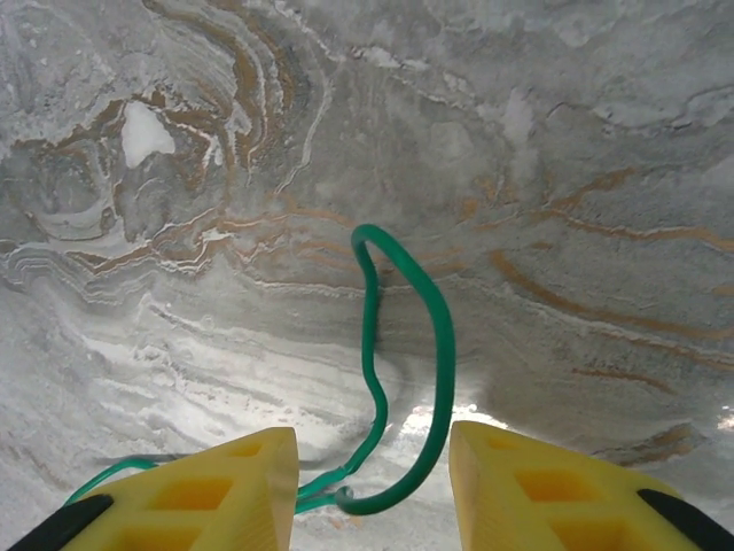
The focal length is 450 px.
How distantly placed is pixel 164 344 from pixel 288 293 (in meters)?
0.056

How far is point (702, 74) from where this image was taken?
7.3 cm

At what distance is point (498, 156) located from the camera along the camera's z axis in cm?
8.9

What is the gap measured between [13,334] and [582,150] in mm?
222

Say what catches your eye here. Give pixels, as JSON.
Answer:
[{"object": "green cable", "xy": [368, 310]}]

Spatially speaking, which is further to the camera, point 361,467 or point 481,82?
point 361,467

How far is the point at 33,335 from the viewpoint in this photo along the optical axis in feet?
0.592

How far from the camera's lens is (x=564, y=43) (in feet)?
0.262

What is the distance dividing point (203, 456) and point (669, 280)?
8.9cm

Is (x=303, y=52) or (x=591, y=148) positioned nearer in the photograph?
(x=591, y=148)

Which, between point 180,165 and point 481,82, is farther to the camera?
point 180,165

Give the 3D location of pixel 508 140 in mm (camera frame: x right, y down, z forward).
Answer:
(28, -27, 88)

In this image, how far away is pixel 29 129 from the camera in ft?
0.499

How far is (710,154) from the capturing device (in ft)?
0.244

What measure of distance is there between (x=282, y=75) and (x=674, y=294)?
9.5cm

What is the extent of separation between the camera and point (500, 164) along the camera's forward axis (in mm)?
89

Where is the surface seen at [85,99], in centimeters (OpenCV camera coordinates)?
(-8.7, -5.4, 13.7)

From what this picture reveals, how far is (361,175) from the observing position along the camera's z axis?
0.103m
